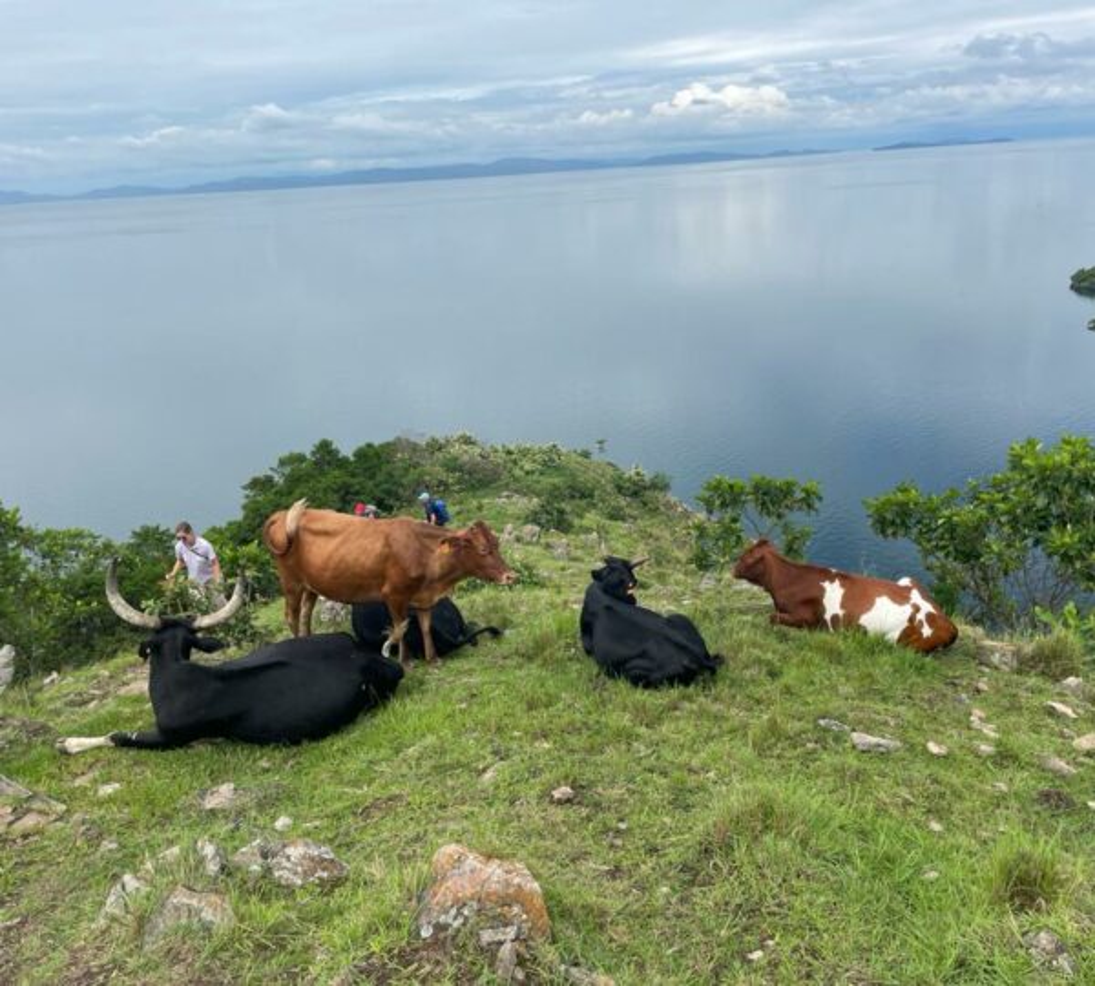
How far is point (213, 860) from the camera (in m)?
4.62
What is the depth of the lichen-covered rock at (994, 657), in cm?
840.6
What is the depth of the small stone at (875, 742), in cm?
633.2
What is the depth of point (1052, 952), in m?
3.90
